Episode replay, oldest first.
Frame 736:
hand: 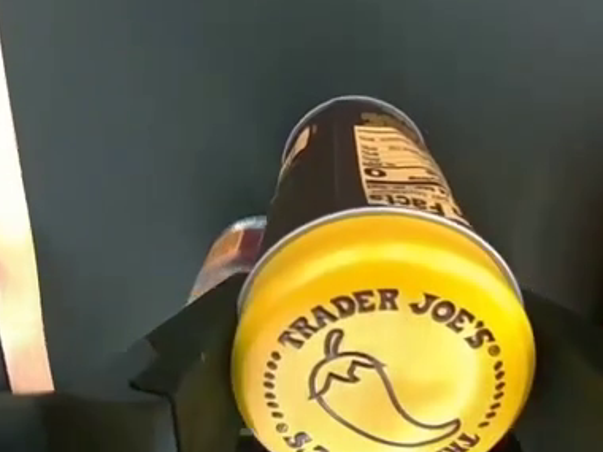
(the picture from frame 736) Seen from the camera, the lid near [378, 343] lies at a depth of 7.6 centimetres.
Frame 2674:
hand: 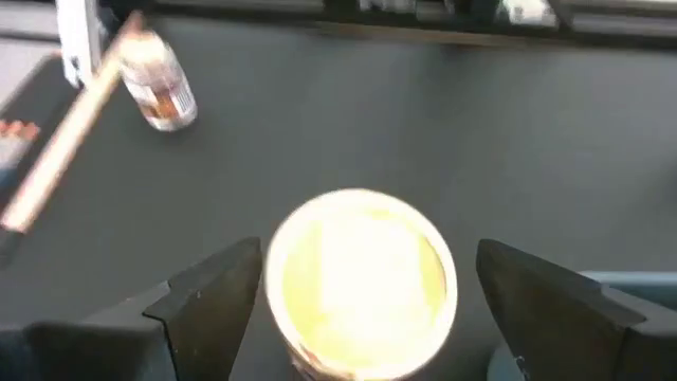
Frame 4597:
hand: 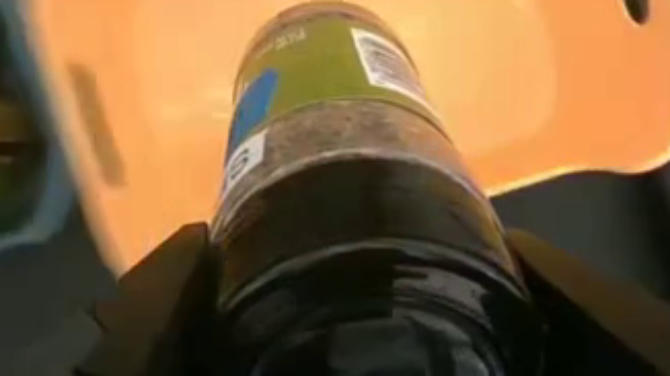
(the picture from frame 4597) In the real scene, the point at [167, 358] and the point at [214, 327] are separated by 0.9 centimetres, point to point.
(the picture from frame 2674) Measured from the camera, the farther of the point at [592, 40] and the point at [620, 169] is the point at [592, 40].
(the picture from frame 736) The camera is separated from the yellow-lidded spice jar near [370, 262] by 7.2 centimetres.
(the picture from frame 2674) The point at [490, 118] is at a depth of 29.9 centimetres.
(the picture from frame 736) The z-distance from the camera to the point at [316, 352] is 7.7 centimetres.
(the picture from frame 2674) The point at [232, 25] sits 34.9 centimetres from the camera.
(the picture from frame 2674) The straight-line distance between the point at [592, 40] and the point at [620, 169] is 17.0 centimetres.
